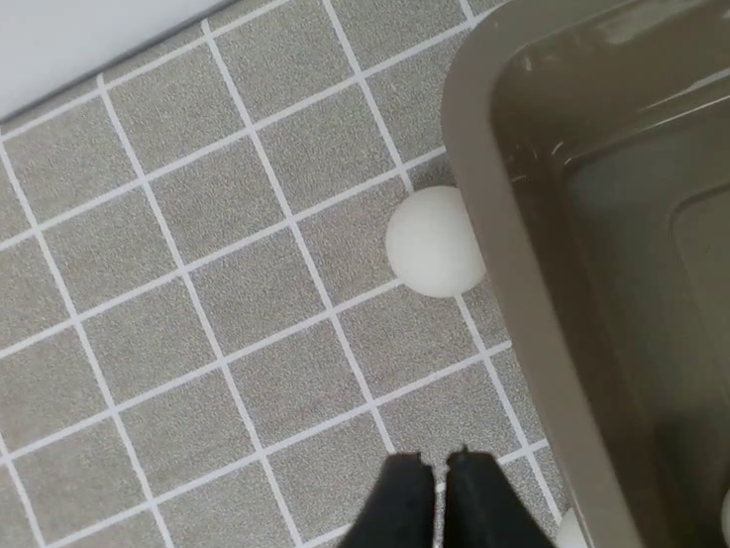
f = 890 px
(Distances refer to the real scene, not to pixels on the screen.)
Distance (the spot at (599,233), the spot at (47,287)) ... 220 millimetres
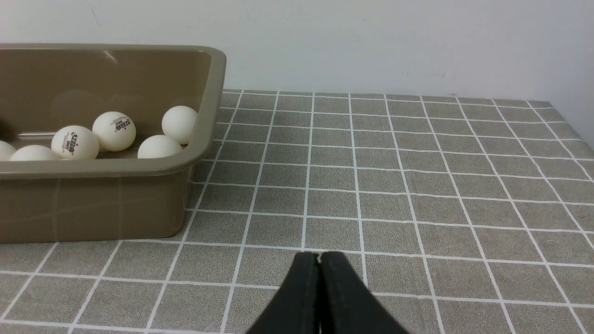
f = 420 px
Distance (the spot at (82,27), the spot at (37,78)) ... 120 millimetres
